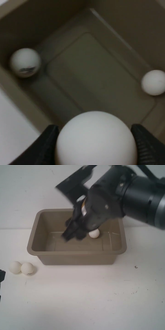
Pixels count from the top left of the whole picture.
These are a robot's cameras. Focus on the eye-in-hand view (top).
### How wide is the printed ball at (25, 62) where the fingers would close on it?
4.1 cm.

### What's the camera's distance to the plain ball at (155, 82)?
31.4 cm.

